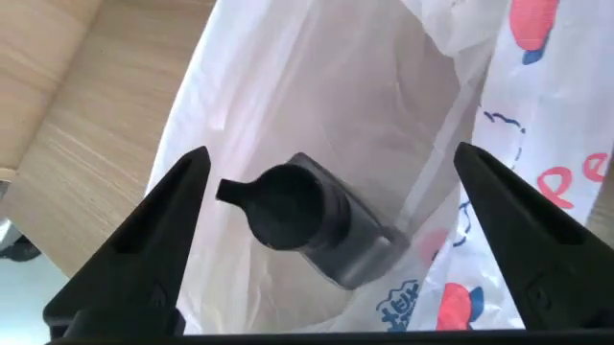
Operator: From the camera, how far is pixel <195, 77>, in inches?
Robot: 6.3
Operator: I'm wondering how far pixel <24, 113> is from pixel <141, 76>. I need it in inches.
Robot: 7.1
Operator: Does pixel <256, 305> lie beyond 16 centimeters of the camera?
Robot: Yes.
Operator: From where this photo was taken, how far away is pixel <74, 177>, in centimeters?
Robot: 36.9
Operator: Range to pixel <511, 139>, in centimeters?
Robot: 12.4
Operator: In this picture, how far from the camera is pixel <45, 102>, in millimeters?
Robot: 422
